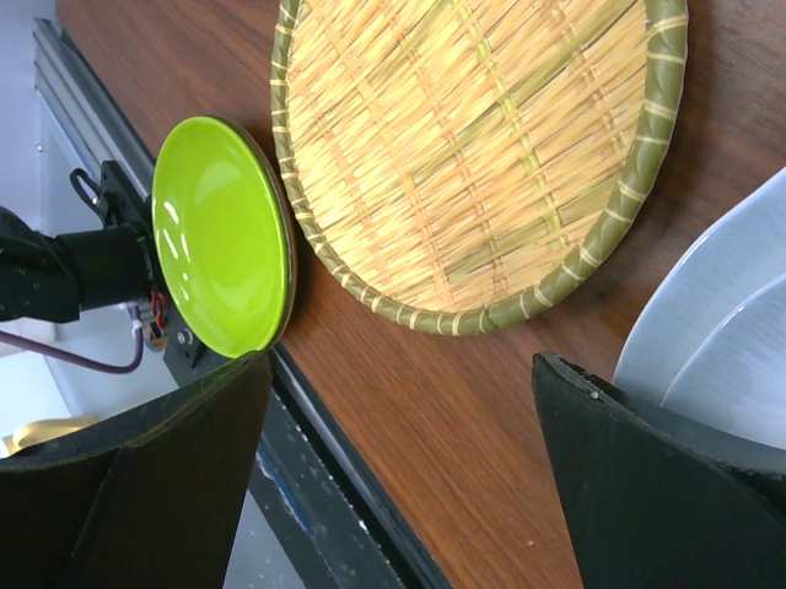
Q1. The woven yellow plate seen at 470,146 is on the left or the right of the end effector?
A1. right

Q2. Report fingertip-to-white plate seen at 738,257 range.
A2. 9.2 cm

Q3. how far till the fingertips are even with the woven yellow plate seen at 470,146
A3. 8.0 cm

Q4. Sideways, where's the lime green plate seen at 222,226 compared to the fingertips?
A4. 11.7 cm left

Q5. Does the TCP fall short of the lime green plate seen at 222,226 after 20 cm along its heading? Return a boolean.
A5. false

